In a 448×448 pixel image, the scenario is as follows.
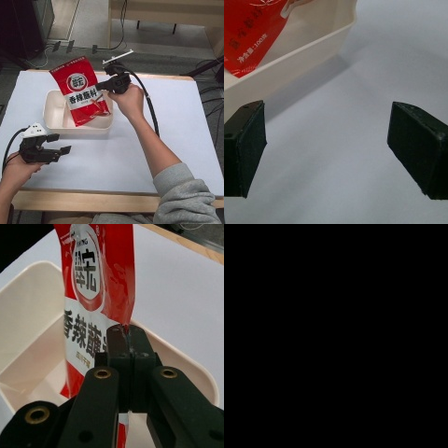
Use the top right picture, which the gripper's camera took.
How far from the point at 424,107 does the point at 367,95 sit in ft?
0.228

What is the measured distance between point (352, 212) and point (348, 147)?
0.054 meters

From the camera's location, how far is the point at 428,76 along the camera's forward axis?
0.939 ft

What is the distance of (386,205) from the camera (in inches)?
6.74

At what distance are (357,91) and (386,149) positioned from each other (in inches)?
2.79

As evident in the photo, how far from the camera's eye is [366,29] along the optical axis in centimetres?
31.4

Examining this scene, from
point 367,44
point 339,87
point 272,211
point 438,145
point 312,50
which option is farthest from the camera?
point 367,44

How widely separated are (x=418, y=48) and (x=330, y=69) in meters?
0.157

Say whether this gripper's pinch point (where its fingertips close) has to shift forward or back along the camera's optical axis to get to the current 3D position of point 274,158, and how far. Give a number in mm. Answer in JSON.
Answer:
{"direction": "forward", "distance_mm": 52}

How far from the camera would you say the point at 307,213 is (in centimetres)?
14.9

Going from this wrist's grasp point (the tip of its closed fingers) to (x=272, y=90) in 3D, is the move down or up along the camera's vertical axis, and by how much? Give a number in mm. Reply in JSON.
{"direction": "up", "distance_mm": 22}

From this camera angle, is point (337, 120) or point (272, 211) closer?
point (272, 211)

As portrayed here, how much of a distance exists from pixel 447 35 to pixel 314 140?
316 mm

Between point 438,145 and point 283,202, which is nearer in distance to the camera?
point 438,145

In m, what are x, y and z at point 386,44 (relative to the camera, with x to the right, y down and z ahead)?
(0.070, -0.098, 0.305)

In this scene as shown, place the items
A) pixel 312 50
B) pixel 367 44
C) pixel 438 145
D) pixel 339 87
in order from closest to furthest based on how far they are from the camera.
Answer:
pixel 438 145 < pixel 312 50 < pixel 339 87 < pixel 367 44

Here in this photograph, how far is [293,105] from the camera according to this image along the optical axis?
199 millimetres

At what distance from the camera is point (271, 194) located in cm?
14.8

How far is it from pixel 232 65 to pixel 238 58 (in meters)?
0.010

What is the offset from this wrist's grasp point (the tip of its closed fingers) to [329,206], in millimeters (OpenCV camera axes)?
(1, 71, 45)

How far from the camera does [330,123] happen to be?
0.654ft

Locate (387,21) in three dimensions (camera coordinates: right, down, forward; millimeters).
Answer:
(82, -146, 343)

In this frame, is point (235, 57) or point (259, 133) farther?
point (235, 57)

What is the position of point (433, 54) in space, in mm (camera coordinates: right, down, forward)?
(142, -85, 321)

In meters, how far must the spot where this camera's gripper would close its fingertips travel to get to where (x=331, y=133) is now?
0.084

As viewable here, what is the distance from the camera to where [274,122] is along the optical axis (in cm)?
18.2

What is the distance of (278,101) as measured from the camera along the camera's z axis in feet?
0.642
